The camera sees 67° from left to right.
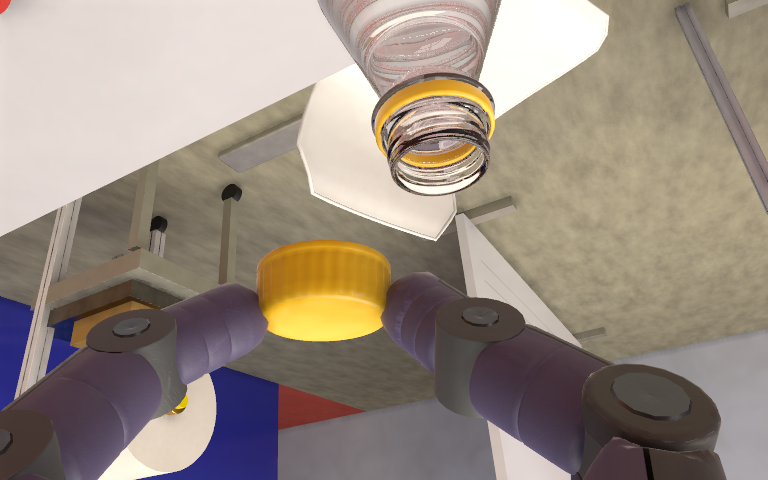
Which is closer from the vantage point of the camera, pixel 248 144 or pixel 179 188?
pixel 248 144

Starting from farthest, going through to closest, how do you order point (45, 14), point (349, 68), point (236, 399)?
1. point (236, 399)
2. point (349, 68)
3. point (45, 14)

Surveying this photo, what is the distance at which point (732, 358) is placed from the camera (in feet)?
14.62

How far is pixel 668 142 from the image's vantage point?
225.3 cm

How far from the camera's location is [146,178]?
186.3cm

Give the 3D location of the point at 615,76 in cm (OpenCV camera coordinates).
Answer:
(75.9, -53.6, 191.1)

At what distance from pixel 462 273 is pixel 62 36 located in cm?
287.8

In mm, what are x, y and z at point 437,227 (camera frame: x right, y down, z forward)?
(117, -27, 1275)

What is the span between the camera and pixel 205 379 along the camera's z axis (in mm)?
1855

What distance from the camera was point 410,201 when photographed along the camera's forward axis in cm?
125.9

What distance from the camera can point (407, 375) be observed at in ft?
15.77

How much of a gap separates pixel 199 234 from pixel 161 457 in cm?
116.9

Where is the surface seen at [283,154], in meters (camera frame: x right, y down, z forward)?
(-0.368, -0.313, 2.136)

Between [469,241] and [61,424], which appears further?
[469,241]

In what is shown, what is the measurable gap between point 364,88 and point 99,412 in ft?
3.85

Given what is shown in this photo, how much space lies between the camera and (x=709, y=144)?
7.496 feet

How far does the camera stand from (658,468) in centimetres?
7.4

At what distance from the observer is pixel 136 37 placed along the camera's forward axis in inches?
14.37

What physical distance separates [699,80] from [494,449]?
1441 millimetres

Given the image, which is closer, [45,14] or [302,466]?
[45,14]

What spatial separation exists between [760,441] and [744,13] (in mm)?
3622

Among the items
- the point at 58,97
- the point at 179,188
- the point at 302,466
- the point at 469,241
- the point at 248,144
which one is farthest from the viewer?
the point at 302,466

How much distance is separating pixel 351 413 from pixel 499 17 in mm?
5249
